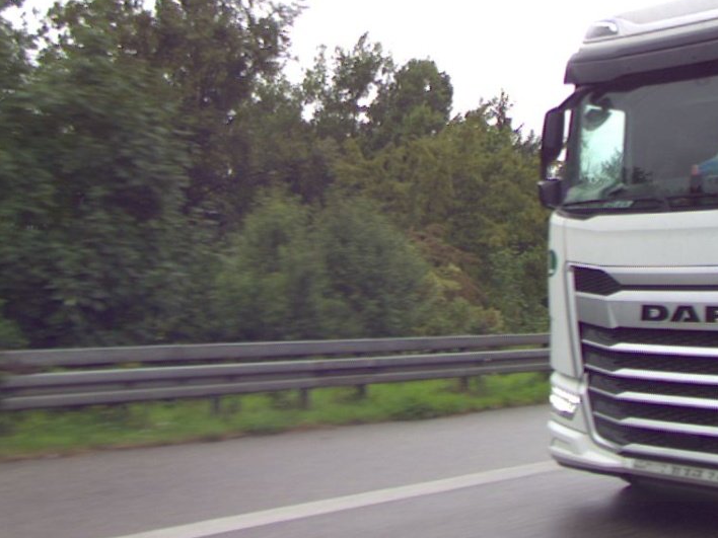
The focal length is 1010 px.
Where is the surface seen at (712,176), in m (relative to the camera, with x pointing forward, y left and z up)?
(6.75, -2.27, 0.57)

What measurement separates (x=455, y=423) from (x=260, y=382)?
2296 mm

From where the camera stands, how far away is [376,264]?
19186mm

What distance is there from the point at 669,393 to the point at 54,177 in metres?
11.7

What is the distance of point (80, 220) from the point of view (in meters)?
13.7

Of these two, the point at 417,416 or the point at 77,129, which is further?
the point at 77,129

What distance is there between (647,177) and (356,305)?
11.9 m

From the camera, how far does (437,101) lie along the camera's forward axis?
50795mm

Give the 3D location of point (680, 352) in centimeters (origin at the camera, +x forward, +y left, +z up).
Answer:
(675, -208, -53)

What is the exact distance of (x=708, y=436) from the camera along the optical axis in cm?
650

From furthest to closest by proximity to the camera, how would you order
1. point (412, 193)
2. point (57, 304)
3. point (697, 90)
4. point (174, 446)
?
1. point (412, 193)
2. point (57, 304)
3. point (174, 446)
4. point (697, 90)

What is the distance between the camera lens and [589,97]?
7.20m

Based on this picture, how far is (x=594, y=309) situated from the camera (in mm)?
7077

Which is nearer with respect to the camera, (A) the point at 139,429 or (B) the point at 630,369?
(B) the point at 630,369

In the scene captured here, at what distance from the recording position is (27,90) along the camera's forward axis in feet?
43.6

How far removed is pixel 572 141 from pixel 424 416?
16.2 ft

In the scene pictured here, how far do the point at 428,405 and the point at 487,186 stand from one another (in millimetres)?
26216

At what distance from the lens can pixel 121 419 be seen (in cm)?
992

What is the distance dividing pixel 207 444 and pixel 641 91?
16.3ft

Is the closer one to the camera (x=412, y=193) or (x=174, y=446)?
(x=174, y=446)

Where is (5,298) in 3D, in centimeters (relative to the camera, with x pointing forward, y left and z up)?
(1326, 478, -38)

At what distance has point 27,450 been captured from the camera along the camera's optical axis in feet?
28.8

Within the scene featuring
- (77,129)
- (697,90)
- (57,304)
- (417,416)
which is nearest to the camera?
(697,90)
